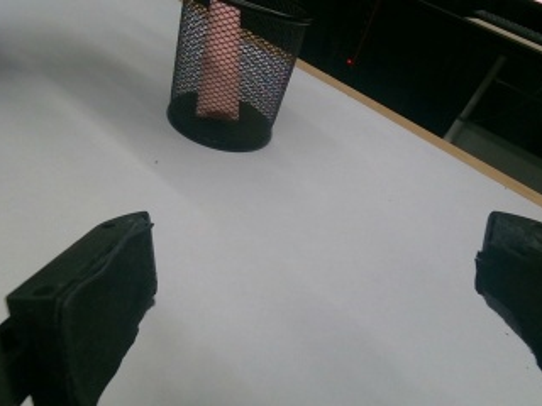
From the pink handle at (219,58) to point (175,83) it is 47 mm.
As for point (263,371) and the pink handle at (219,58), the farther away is the pink handle at (219,58).
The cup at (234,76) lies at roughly 237 mm from the camera.
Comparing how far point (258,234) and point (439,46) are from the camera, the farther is point (439,46).
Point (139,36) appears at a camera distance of 393 mm.
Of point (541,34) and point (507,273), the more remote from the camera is point (541,34).
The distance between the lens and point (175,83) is 261 mm.
